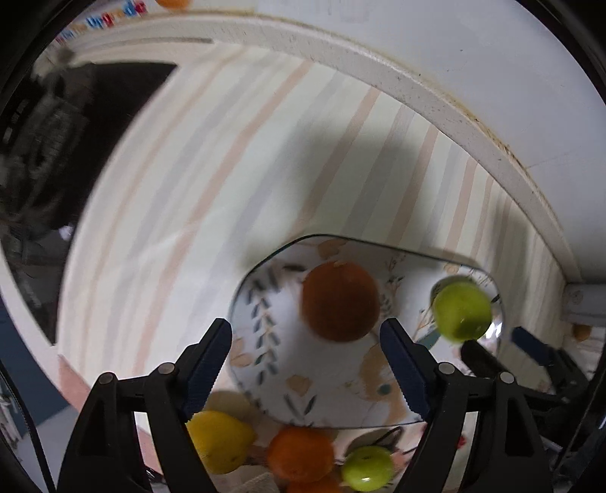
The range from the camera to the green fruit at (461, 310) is 17 cm.
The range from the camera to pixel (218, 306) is 19 cm.
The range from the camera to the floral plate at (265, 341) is 19 cm.
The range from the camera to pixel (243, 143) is 20 cm.
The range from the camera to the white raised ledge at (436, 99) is 18 cm.
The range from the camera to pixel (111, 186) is 18 cm.
